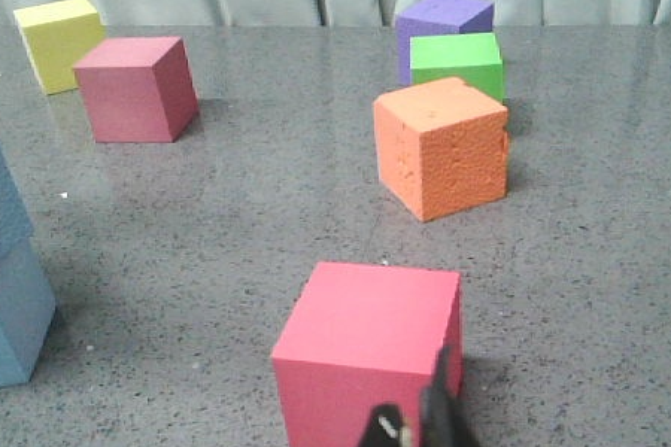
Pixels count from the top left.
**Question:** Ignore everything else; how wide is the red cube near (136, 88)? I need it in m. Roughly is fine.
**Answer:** about 0.08 meters

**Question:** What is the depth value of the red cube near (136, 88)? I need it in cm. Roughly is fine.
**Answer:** about 53 centimeters

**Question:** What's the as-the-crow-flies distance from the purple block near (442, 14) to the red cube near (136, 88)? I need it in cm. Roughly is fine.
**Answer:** about 24 centimeters

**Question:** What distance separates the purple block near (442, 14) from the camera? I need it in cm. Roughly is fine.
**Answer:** about 58 centimeters

